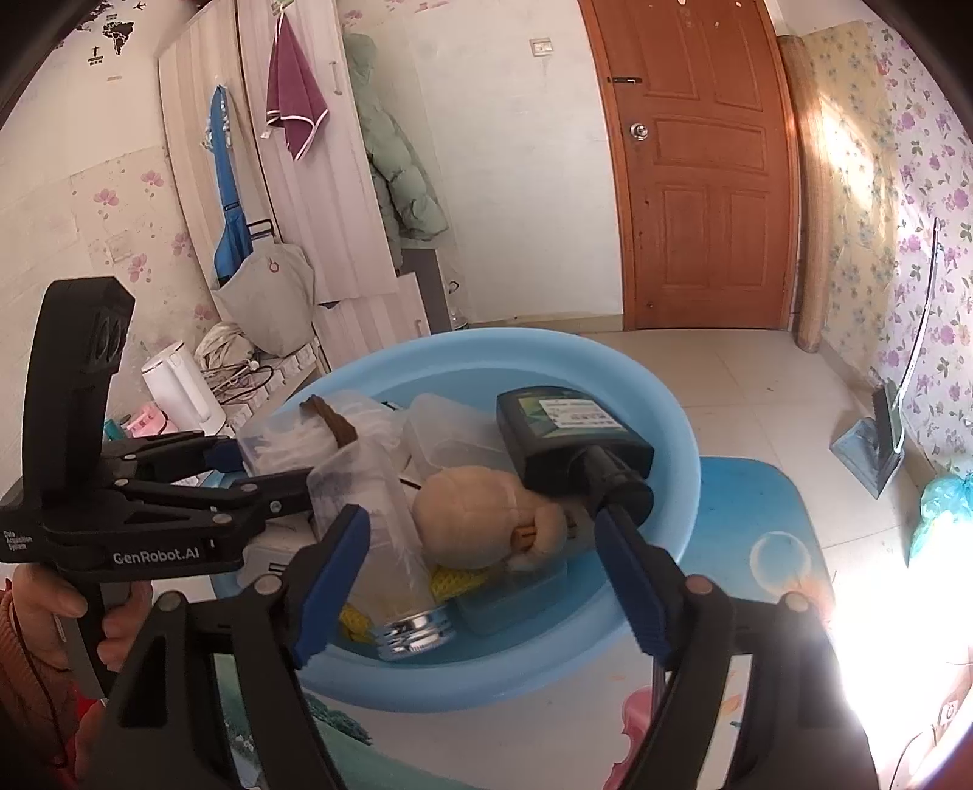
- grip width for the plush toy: 0.039 m
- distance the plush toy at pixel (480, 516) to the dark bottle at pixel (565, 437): 0.048 m
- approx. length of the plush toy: 0.061 m
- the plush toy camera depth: 0.136 m
